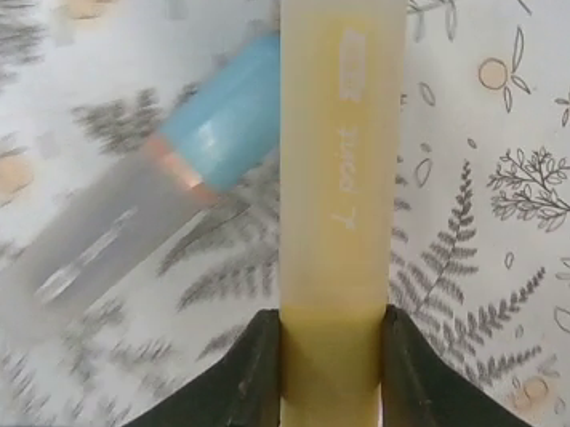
Pixel x=215, y=259 — depth, in metres?
0.192 m
Is pixel x=218, y=347 less than 0.44 m away from where the picture was taken?
yes
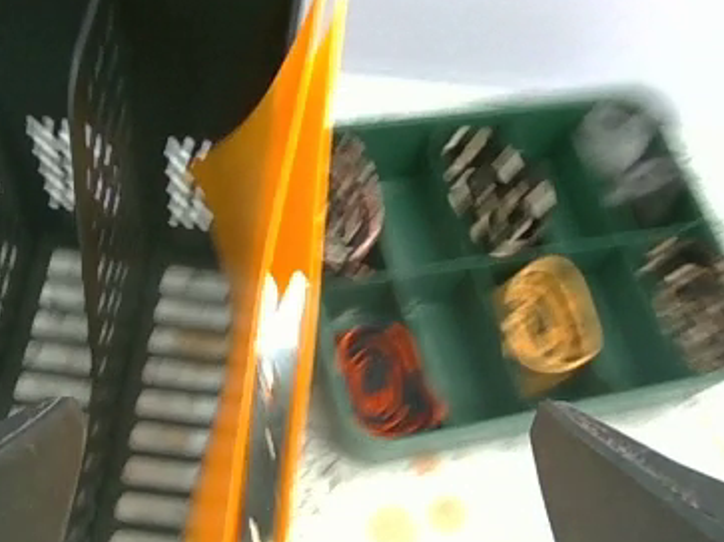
Pixel x=26, y=451 — depth, in metres?
0.119 m
Is pixel x=513, y=315 less than 1 m away from where the picture was taken?
yes
